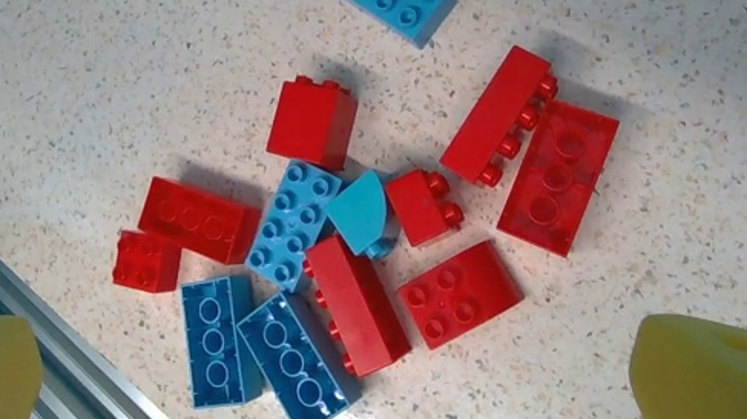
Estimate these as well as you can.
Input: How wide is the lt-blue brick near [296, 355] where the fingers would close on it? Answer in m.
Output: Around 0.037m, I'd say.
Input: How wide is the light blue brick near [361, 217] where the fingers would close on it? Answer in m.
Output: Around 0.026m, I'd say.
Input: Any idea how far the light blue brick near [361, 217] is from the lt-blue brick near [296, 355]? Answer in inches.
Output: I get 3.2in.
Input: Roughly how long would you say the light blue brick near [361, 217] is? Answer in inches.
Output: My estimate is 1.5in.
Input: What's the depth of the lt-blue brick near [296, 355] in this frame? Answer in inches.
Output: Looks like 11.9in.
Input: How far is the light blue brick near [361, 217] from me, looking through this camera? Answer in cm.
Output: Approximately 28.5cm.
